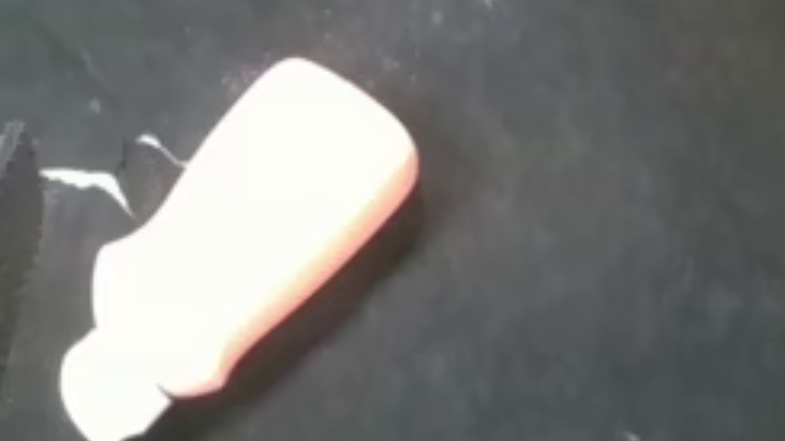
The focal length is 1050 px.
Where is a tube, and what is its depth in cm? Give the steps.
Position in the image: (236, 246)
Endpoints: (66, 408), (373, 100)
Apparent span = √((373 − 66)² + (408 − 100)²) = 435 px
Actual span ≈ 11.6 cm
Distance from the camera = focal length × actual span / apparent span = 1050 × 11.6 / 435 = 28.0 cm
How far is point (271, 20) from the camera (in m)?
0.34
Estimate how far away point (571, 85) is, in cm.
30.4
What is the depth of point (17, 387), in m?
0.30
